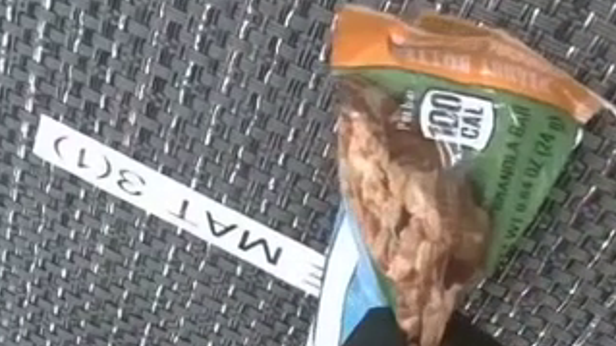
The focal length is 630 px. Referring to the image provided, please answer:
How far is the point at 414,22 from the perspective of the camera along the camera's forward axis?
10.1 centimetres

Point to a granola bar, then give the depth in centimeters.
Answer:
(443,161), 9.3 centimeters

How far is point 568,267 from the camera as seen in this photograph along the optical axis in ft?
0.364

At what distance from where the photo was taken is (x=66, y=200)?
5.32 inches

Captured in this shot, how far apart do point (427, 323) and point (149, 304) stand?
7.2 cm

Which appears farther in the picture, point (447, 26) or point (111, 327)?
point (111, 327)

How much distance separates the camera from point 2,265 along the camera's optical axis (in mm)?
146

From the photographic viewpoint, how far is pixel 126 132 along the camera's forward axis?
12.6cm

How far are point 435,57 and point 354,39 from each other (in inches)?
0.53

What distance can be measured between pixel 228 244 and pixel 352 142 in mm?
43

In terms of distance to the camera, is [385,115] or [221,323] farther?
[221,323]

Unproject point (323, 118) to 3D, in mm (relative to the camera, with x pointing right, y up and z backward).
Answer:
(3, 10, -114)

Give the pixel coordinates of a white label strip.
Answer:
(182, 211)

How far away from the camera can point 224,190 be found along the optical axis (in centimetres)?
12.4

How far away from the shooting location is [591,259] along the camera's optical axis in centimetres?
10.9

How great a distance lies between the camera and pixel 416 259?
0.301ft

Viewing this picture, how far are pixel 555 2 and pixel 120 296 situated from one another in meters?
0.106

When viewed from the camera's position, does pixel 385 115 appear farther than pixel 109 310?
No

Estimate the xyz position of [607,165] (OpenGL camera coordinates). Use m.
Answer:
(0.051, 0.001, -0.103)
